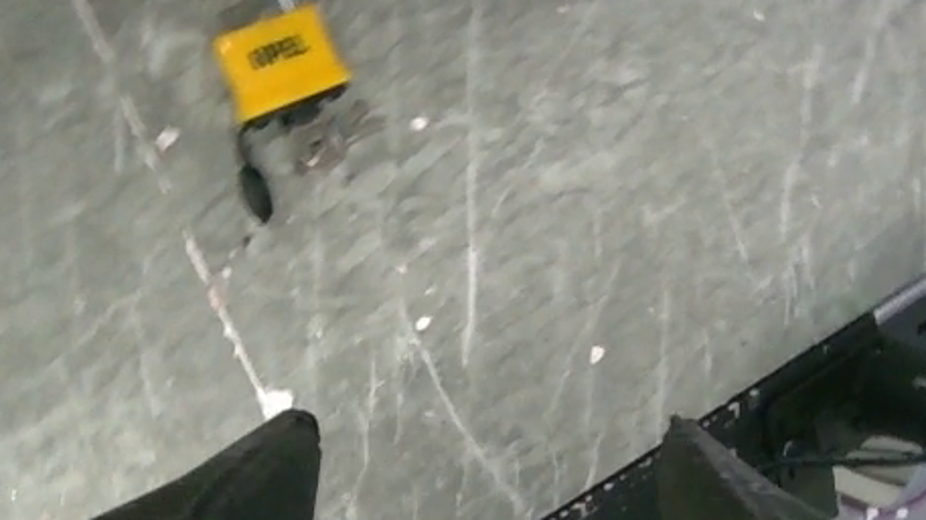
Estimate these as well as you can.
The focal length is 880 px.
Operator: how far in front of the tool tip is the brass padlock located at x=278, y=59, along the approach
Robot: Close to 221 mm.
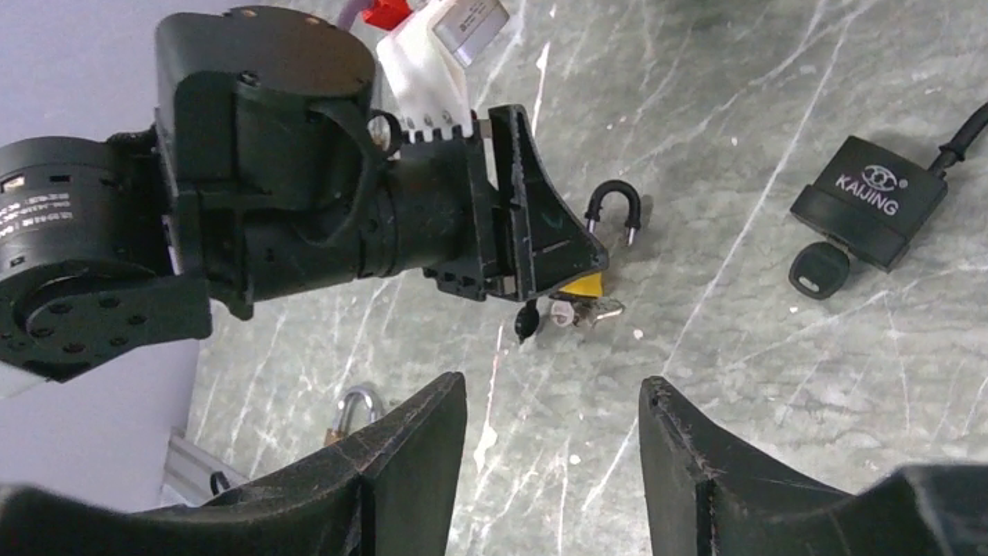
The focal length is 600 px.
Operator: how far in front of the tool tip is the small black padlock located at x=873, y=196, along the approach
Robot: Close to 145 mm.
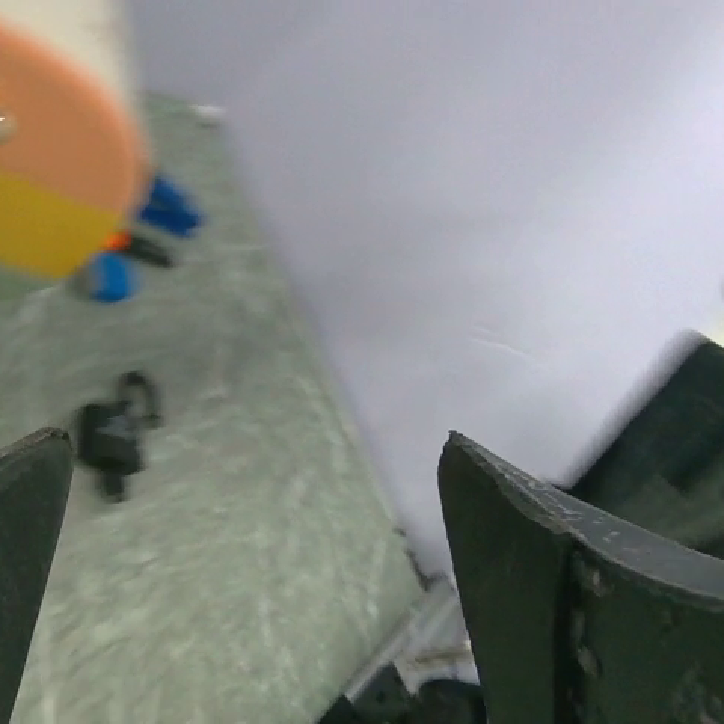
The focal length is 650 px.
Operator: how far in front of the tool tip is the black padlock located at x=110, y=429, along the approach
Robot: Close to 211 mm.
